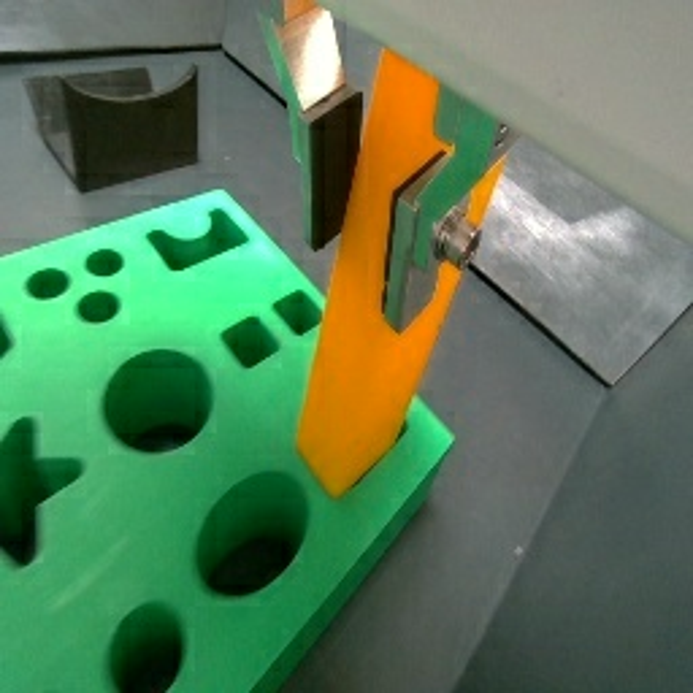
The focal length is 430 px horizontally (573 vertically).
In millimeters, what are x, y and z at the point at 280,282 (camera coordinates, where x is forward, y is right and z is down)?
(291, -40, -34)

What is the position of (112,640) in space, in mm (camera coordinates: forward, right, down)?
(156, -84, 81)

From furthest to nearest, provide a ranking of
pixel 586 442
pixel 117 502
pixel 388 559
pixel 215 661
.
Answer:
pixel 586 442 → pixel 388 559 → pixel 117 502 → pixel 215 661

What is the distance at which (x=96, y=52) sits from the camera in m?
0.540

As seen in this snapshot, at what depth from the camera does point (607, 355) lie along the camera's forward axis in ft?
1.276

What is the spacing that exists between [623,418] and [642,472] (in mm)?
83

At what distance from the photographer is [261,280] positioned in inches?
11.34

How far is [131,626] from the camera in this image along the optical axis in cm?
16.7

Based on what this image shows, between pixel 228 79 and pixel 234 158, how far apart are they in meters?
0.174

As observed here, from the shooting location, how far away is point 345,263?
15.6 cm

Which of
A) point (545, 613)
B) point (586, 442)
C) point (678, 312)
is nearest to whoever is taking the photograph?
point (545, 613)

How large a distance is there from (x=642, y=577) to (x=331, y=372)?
0.487 ft

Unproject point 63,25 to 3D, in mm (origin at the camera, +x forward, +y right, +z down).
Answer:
(511, -334, -296)

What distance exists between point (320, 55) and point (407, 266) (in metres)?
0.054

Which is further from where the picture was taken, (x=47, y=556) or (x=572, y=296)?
(x=572, y=296)

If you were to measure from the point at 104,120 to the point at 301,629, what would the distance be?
35.2cm

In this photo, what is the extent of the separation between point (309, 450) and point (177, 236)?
0.162 metres

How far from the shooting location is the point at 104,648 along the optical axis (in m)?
0.154

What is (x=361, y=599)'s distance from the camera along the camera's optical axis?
0.235 m

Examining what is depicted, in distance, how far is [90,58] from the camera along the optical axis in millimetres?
533

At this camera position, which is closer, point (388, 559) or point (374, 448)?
point (374, 448)

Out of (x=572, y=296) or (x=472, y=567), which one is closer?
(x=472, y=567)

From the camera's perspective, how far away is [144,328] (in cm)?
24.2
